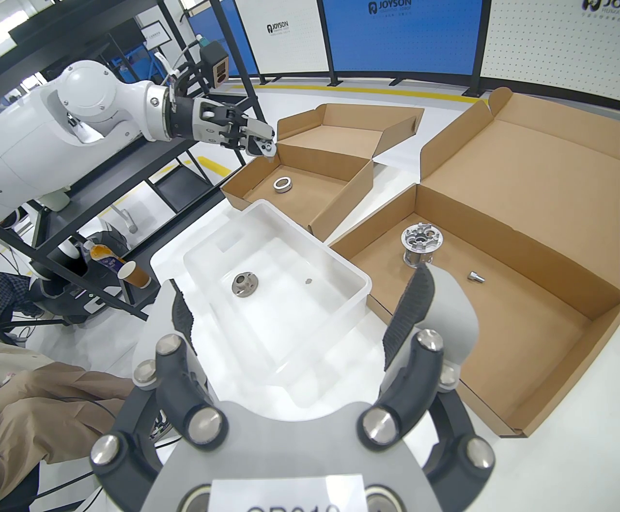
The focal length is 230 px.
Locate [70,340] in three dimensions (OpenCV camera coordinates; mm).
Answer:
(-1517, 553, 1420)

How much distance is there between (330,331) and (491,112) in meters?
0.488

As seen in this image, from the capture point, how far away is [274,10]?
225.5cm

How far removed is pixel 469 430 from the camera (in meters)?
0.065

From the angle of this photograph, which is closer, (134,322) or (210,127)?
(210,127)

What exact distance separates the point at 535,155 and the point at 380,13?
2.121 metres

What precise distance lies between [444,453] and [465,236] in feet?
1.354

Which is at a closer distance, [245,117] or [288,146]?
[245,117]

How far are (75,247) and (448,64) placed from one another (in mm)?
2751

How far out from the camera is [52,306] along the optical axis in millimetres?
1229

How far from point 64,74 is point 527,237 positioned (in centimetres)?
64.0

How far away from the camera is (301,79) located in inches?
111.09

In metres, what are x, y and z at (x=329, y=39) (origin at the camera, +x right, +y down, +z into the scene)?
(0.227, -2.024, 2.054)

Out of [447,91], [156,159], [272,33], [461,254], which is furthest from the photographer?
[272,33]

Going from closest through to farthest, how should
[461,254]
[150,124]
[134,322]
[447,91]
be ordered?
[150,124] → [461,254] → [134,322] → [447,91]

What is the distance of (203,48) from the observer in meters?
0.328

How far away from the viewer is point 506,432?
0.217 metres

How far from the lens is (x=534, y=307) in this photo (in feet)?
0.988

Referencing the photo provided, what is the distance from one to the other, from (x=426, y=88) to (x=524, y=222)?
2.045 m

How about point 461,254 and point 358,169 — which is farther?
point 358,169

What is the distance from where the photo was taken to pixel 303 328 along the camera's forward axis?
1.254ft

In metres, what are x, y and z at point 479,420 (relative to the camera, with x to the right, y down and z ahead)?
(0.203, 0.191, 0.256)

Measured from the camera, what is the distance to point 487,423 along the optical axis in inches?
9.64
